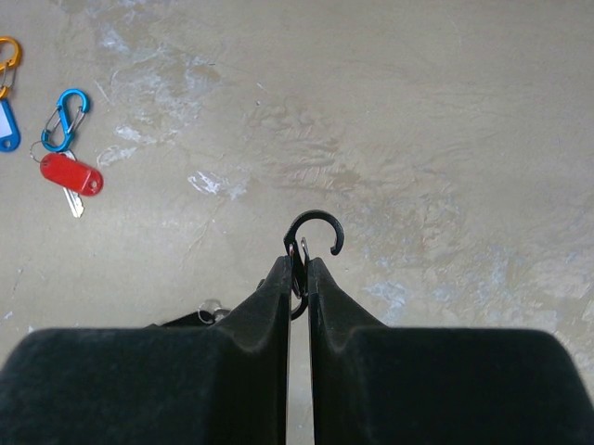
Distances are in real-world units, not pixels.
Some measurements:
The distance from the spot at (117, 57) to the spot at (167, 57) is 4 cm.
Of the pair the spot at (515, 278) and the spot at (180, 401), the one farther out is the spot at (515, 278).
The camera is separated from the spot at (404, 81) by 27 cm.
The spot at (167, 57) lies at roughly 28 cm from the camera.
Along the camera's viewing axis, the spot at (526, 284) is 26 cm out.
